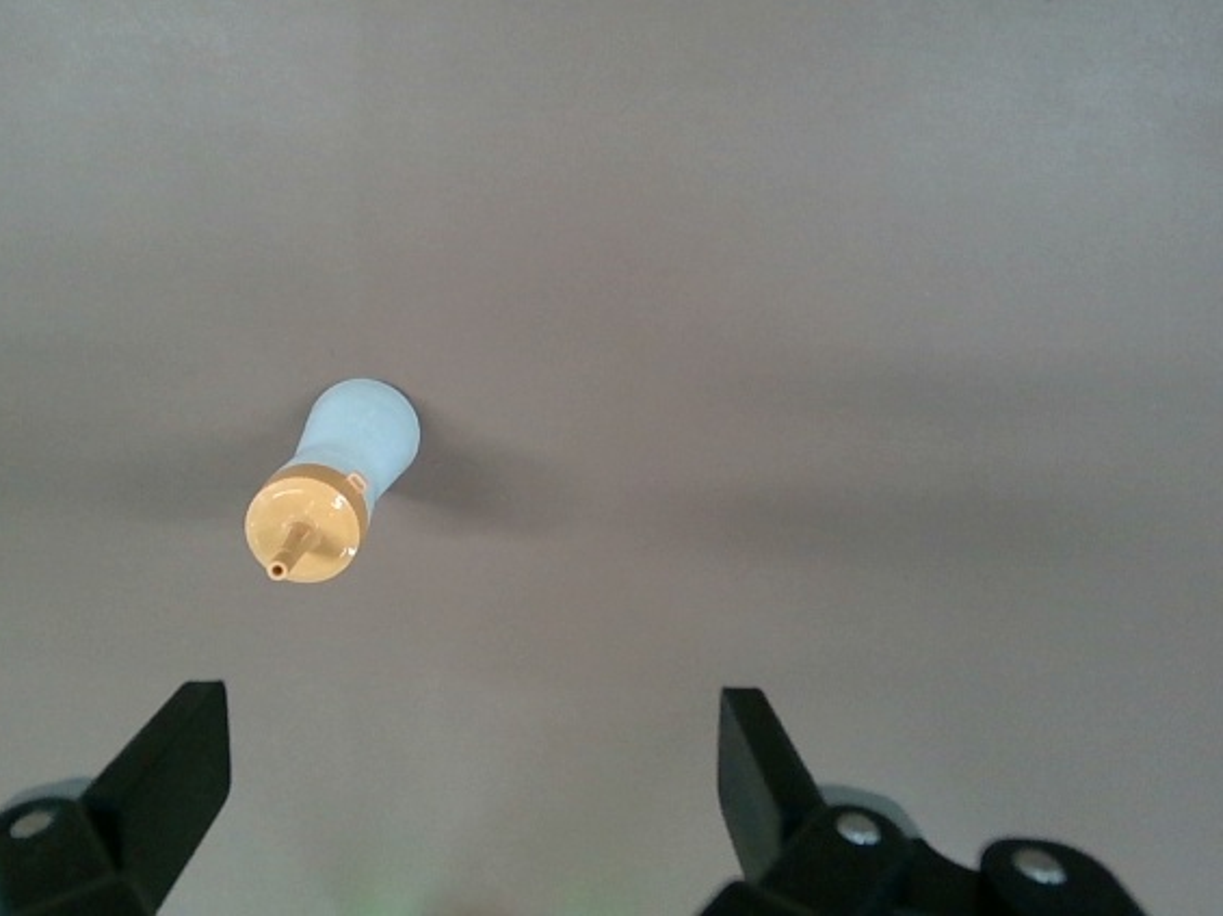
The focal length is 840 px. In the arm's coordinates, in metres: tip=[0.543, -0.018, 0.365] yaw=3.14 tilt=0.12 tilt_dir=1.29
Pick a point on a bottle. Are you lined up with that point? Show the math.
Bottle: pixel (330, 483)
Spot straight below the gripper: (531, 359)
Offset right in the image ≈ -0.087 m
Offset up in the image ≈ -0.028 m
Image right, in the arm's axes = (cos(yaw), sin(yaw)) = (cos(3.14), sin(3.14)) = (-1.000, 0.002)
Image up, in the arm's axes = (-sin(yaw), cos(yaw)) = (-0.002, -1.000)
Move = offset right × image right + offset up × image up = -0.087 × (-1.000, 0.002) + (-0.028) × (-0.002, -1.000) = (0.087, 0.028) m
Target = tip + move = (0.543, -0.018) + (0.087, 0.028) = (0.630, 0.010) m
Distance to move = √(0.087² + 0.028²) = 0.091 m
Lined up (within 0.02 m)? 0.091 ≥ 0.02, so no
